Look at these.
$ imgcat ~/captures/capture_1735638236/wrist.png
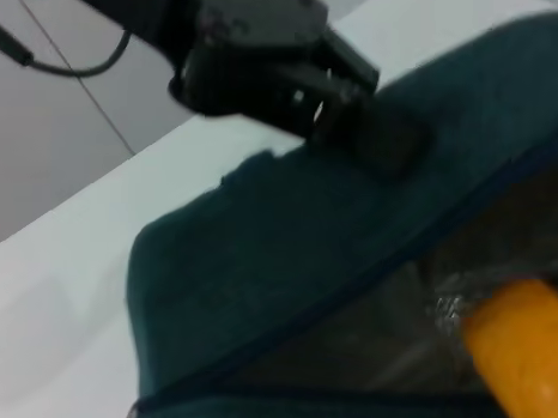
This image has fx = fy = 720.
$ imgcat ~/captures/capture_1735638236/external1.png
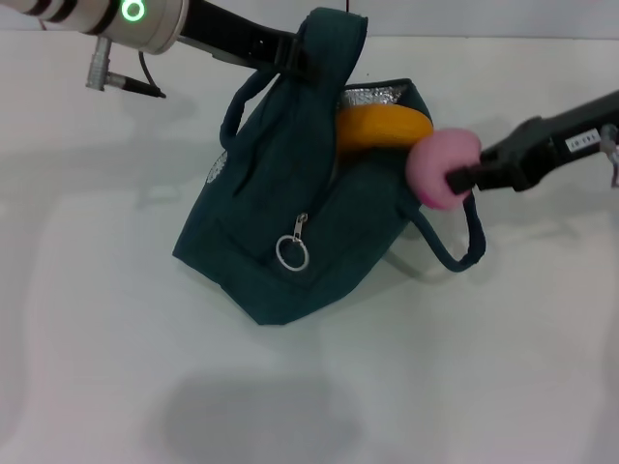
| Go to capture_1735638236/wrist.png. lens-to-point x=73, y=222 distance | 680 mm |
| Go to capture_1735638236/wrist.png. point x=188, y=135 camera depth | 714 mm |
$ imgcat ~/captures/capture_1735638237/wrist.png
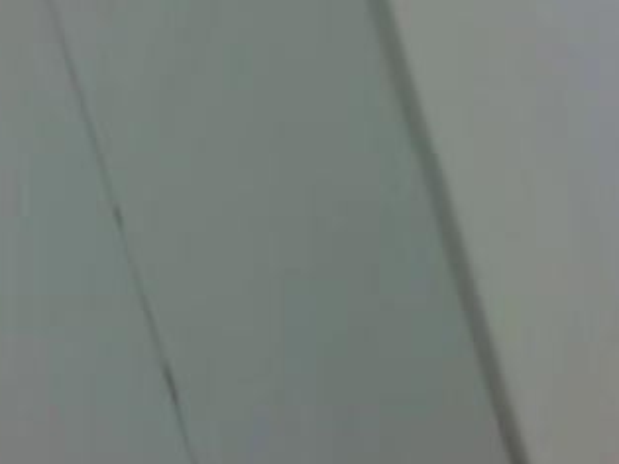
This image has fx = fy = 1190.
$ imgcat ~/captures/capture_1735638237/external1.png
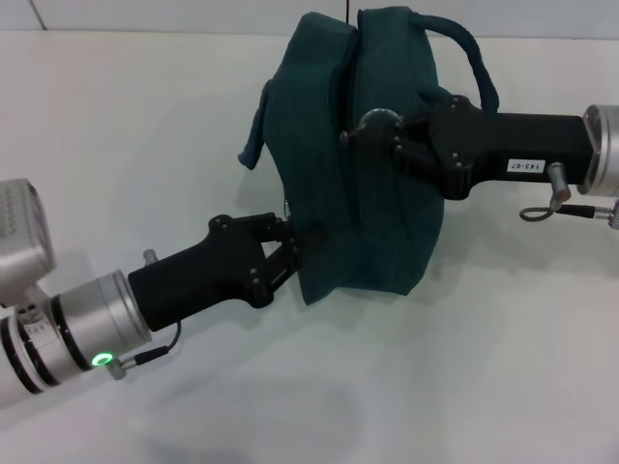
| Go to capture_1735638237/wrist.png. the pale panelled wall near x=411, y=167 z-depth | 1221 mm |
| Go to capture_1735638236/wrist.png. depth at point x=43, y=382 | 526 mm |
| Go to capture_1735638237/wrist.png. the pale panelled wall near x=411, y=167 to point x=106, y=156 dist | 316 mm |
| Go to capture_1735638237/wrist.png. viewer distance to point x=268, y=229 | 1218 mm |
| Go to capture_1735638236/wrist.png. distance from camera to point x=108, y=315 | 555 mm |
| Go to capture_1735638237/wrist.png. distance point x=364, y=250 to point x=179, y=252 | 190 mm |
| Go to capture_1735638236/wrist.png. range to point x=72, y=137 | 1409 mm |
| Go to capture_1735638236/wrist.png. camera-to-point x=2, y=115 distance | 1351 mm |
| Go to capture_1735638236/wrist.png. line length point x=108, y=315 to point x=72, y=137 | 921 mm |
